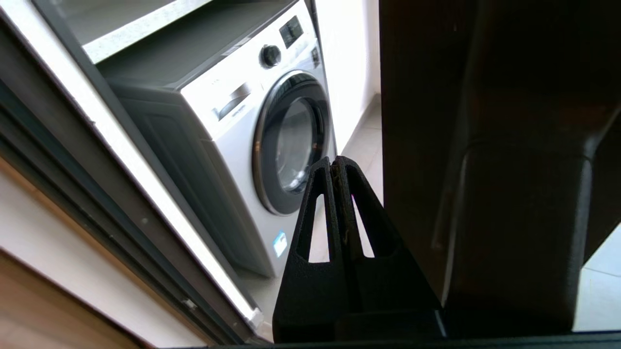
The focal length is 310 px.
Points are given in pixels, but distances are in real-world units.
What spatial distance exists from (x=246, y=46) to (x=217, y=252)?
0.55 meters

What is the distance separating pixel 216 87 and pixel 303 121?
0.42m

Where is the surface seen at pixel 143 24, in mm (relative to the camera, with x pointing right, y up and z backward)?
(-407, 369, -762)

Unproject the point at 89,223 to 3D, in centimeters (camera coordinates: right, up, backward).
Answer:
(-37.7, -8.3, -53.4)

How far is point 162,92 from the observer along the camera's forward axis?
2.304ft

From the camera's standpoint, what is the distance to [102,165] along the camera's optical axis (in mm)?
535

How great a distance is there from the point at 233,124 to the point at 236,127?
12 millimetres

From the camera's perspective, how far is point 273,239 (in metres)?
1.08

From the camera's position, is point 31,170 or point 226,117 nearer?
point 31,170

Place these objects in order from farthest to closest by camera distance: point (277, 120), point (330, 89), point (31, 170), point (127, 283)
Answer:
point (330, 89) → point (277, 120) → point (127, 283) → point (31, 170)

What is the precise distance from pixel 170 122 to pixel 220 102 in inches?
5.30

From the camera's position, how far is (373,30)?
1.67 meters

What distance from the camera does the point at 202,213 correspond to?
1.04m

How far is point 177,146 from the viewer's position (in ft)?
2.73

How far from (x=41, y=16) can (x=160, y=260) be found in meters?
0.47

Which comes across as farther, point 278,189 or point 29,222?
point 278,189

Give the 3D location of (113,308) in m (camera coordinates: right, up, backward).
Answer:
(-0.390, -0.265, -0.620)

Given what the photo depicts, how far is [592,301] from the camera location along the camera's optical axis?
98.1 cm

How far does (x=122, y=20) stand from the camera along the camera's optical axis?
73.1 cm

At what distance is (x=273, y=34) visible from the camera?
2.923 ft

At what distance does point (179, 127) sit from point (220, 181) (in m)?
0.18

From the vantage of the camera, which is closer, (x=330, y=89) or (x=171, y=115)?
(x=171, y=115)

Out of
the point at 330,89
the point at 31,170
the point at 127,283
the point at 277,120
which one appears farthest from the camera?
the point at 330,89
